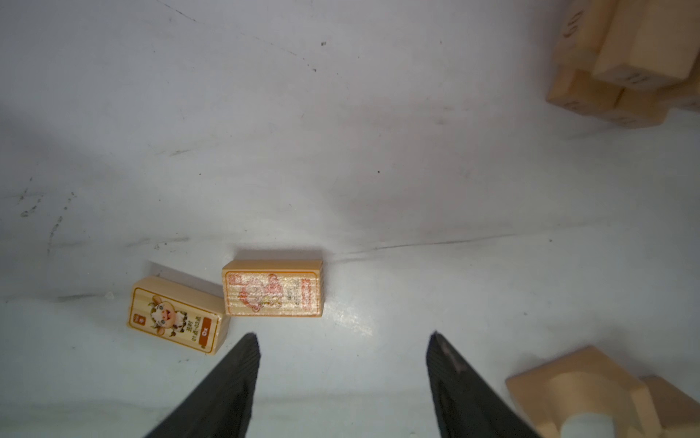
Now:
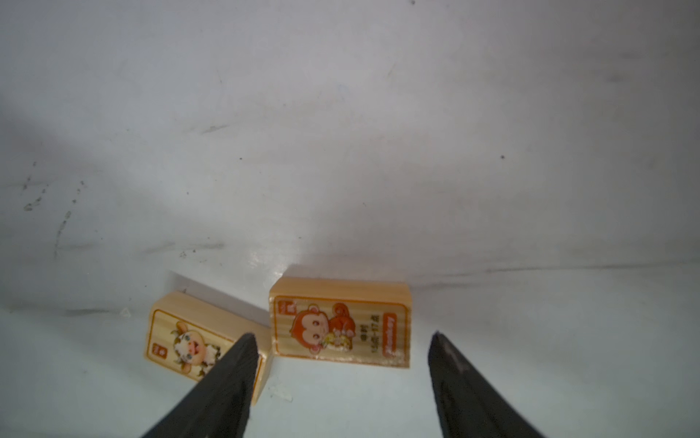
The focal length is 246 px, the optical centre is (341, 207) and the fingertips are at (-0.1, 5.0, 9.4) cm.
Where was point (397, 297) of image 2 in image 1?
[310, 267]
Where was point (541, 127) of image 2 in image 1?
[401, 152]
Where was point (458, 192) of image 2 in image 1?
[353, 195]
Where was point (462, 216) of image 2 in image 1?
[356, 211]
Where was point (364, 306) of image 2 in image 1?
[288, 274]
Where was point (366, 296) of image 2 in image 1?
[289, 268]
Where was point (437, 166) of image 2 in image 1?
[337, 178]
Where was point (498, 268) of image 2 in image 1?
[381, 246]
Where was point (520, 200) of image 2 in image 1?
[392, 200]
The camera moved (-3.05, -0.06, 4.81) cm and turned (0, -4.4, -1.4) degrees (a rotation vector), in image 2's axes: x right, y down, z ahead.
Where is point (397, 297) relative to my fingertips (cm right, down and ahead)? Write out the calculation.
Match in image 1: (310, 267)
Lens distortion: small
Without the rotation = (310, 267) rotated by (0, 4.4, 1.4) degrees = (328, 266)
Disparity in x = 328 - 397 = -69 px
Pixels from centre = 328 - 341 = -13 px
Depth = (focal length * move right - pixels from centre * move ahead) / disparity = (246 * (-3.05) - (-13) * 4.81) / (-69) = (-750.3 - (-62.53)) / (-69) = -687.77 / (-69) = 10.0 cm
Right of the camera ≈ 2.3 cm
Down from the camera ≈ 3.4 cm
From the fingertips = (right, down, depth) - fingertips = (2.3, 3.4, 10.0) - (-0.1, 5.0, 9.4) = (2.4, -1.6, 0.6) cm
Between the fingers? maybe
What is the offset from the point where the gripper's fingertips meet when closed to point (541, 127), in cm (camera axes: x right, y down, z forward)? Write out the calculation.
Match in image 1: (401, 152)
Lens distortion: small
Without the rotation = (401, 152) rotated by (0, 4.4, 1.4) degrees = (423, 153)
Disparity in x = 423 - 541 = -118 px
Pixels from centre = 423 - 341 = 82 px
Depth = (focal length * move right - pixels from centre * move ahead) / disparity = (246 * (-3.05) - 82 * 4.81) / (-118) = (-750.3 - 394.42) / (-118) = -1144.72 / (-118) = 9.7 cm
Right of the camera ≈ 7.9 cm
Down from the camera ≈ -2.9 cm
From the fingertips = (right, down, depth) - fingertips = (7.9, -2.9, 9.7) - (-0.1, 5.0, 9.4) = (8.0, -7.9, 0.3) cm
Between the fingers? no
